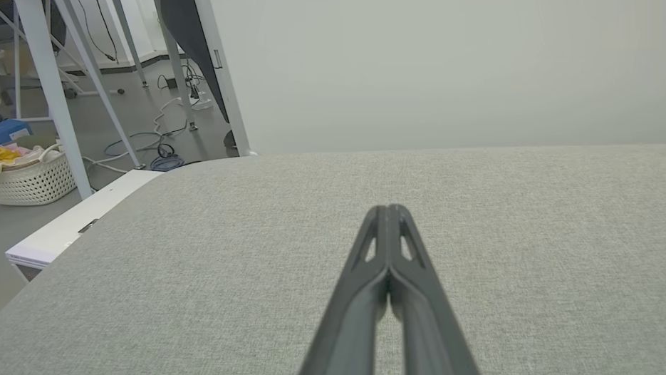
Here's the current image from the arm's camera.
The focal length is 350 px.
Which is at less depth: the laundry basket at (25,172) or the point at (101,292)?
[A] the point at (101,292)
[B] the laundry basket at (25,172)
A
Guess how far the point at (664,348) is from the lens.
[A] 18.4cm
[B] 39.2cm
A
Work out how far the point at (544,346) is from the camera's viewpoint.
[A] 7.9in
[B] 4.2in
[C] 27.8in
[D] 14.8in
A
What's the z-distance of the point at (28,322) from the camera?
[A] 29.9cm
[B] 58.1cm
A
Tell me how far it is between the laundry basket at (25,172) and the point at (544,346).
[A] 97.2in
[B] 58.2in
B
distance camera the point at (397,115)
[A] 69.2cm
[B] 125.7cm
A
